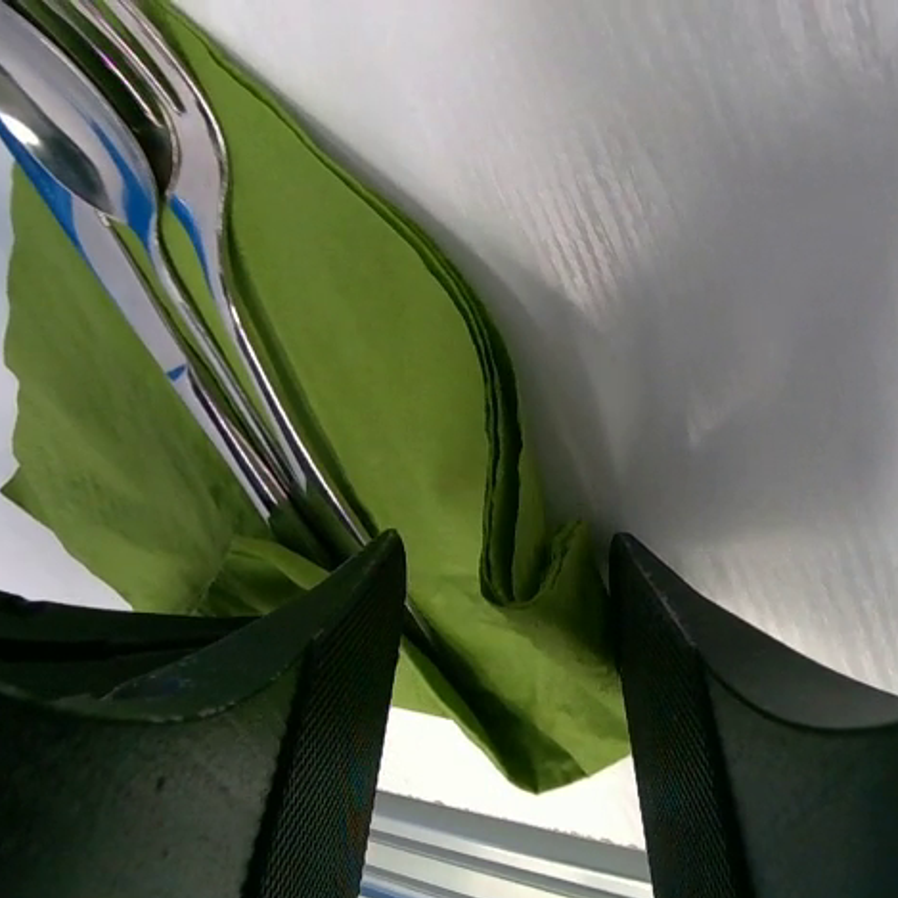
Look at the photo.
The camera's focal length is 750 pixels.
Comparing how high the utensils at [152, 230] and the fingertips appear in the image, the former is higher.
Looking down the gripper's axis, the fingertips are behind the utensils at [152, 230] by 5.5 cm.
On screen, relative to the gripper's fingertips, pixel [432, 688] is lower.
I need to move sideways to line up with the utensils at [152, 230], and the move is 7.4 cm left.
